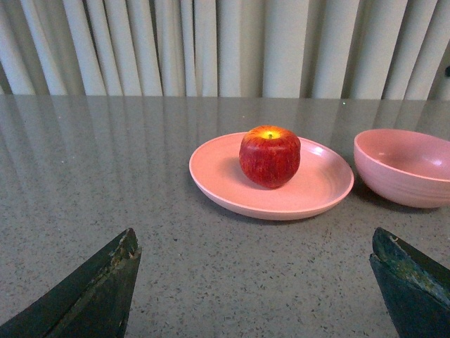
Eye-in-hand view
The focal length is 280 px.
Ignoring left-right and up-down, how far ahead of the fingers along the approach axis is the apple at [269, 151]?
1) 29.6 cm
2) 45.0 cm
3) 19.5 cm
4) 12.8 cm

3

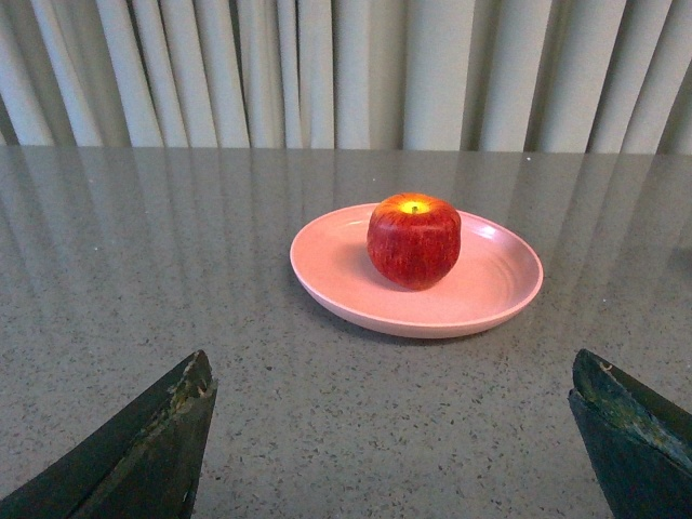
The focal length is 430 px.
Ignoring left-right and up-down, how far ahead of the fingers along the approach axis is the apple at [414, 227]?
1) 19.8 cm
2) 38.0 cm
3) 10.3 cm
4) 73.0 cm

1

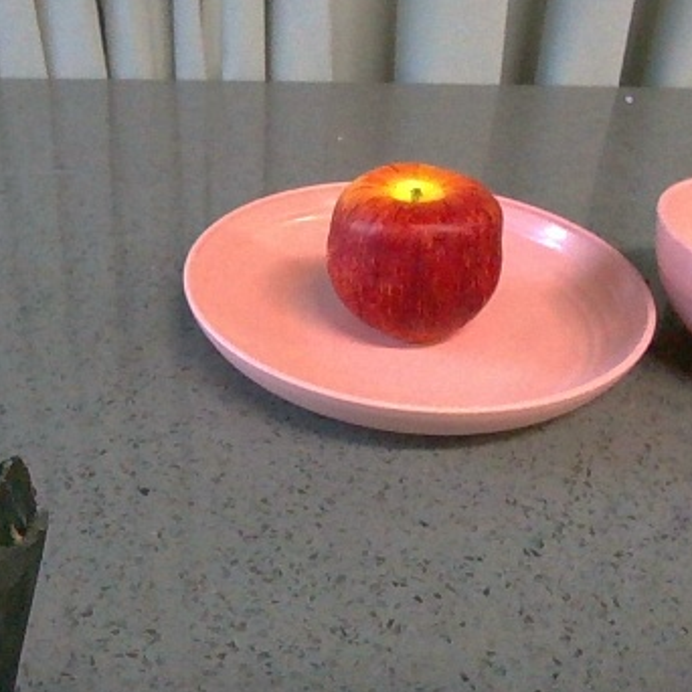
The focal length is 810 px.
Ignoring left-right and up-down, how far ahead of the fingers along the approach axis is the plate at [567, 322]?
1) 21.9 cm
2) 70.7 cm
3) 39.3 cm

1

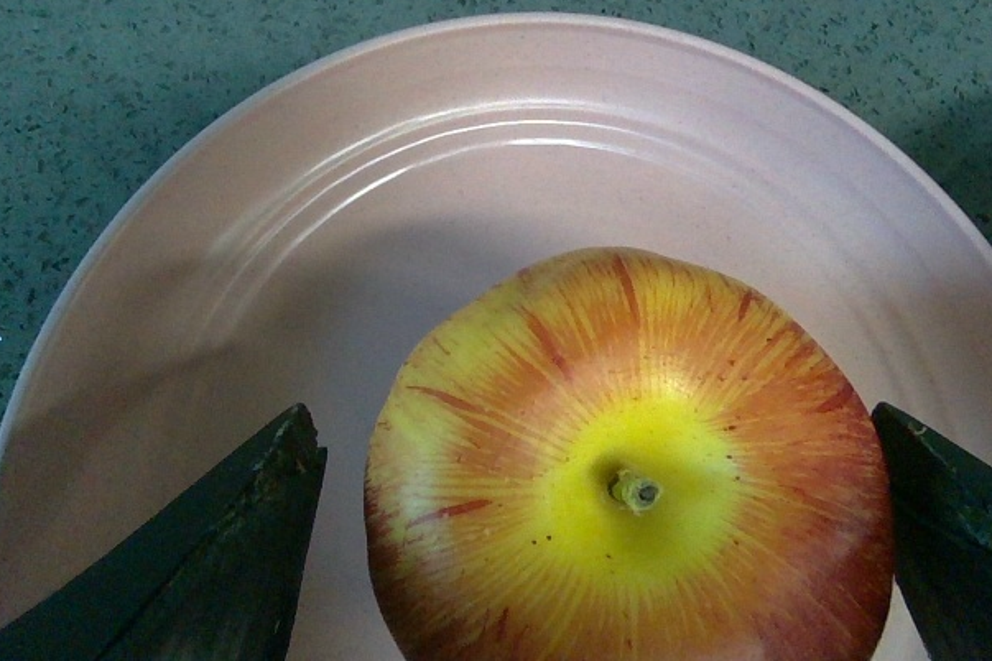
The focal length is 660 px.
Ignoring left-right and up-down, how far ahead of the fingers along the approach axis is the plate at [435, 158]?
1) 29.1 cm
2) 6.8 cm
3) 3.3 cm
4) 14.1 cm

2

